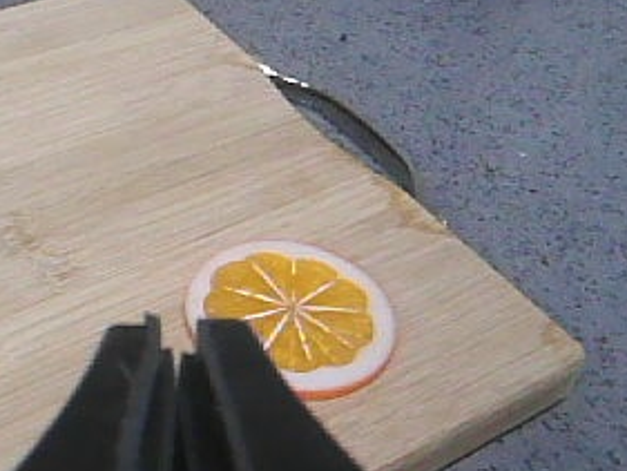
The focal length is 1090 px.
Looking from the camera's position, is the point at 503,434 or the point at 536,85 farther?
the point at 536,85

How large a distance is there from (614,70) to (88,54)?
0.709 ft

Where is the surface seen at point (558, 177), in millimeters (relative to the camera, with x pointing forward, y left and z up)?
(406, -87, 21)

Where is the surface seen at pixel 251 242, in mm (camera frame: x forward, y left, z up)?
(335, 19, -2)

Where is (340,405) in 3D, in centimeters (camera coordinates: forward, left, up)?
(29.5, -0.7, -4.4)

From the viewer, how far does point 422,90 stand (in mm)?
436

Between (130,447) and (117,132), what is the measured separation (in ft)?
0.93

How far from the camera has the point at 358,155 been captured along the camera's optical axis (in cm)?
39.5

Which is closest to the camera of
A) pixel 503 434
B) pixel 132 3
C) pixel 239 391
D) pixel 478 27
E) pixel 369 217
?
pixel 239 391

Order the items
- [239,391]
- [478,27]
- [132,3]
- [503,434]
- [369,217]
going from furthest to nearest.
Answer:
[478,27] > [132,3] > [369,217] > [503,434] > [239,391]

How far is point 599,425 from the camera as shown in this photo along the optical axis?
1.064 feet

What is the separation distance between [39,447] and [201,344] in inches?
1.21

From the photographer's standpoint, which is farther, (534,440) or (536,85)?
(536,85)

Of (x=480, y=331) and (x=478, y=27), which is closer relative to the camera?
(x=480, y=331)

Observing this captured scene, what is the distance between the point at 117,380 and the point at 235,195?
0.24 metres

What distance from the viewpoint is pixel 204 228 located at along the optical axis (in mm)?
337

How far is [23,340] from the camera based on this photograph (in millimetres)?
295

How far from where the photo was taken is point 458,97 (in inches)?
17.14

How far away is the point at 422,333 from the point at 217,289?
5.9cm

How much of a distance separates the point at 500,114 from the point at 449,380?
15.3 cm

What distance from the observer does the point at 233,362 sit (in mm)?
115

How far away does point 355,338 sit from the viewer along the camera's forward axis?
30.7 cm

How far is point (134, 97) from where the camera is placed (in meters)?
0.38
